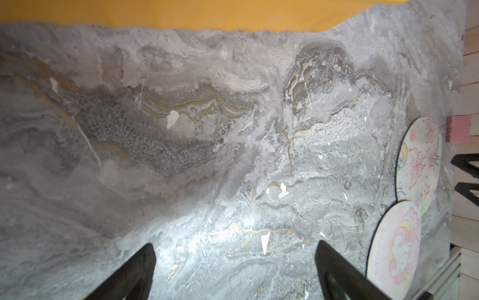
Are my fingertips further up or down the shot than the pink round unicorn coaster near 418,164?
down
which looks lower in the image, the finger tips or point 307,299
point 307,299
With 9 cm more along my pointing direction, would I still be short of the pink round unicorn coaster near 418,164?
yep
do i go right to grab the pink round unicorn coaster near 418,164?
yep
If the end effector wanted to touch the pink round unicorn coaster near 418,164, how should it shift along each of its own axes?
right 31.3 cm, down 5.9 cm and forward 18.5 cm
